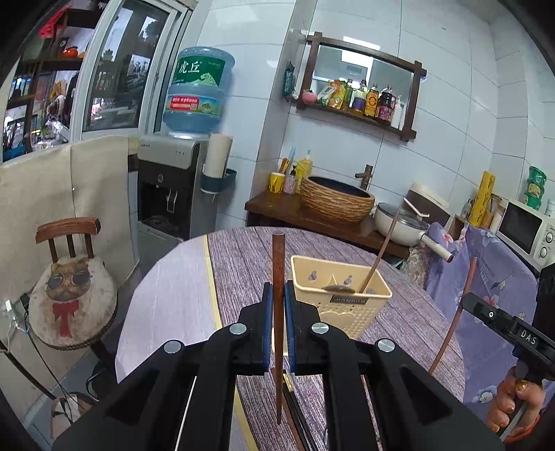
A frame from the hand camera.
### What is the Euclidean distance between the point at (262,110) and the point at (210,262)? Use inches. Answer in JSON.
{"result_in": 27.7}

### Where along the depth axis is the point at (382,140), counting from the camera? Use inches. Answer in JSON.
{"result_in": 42.1}

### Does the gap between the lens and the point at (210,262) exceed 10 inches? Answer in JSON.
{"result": true}

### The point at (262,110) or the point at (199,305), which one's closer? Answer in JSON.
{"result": "point at (199,305)"}

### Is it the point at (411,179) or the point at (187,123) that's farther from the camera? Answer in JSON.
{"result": "point at (411,179)"}

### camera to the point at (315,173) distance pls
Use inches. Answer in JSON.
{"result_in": 48.8}

